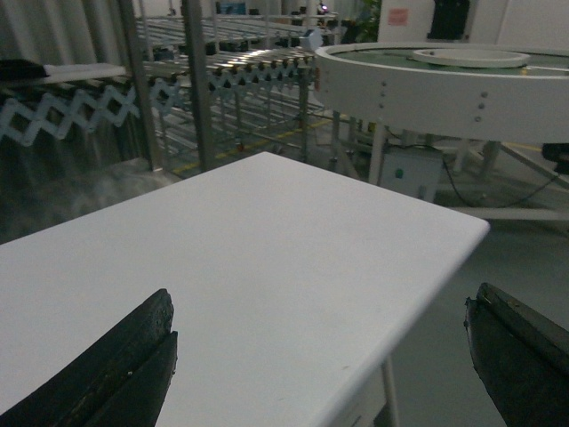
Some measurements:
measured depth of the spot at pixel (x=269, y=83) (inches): 86.3
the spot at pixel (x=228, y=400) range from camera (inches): 12.0
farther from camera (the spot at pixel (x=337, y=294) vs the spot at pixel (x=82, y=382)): spot at pixel (x=337, y=294)
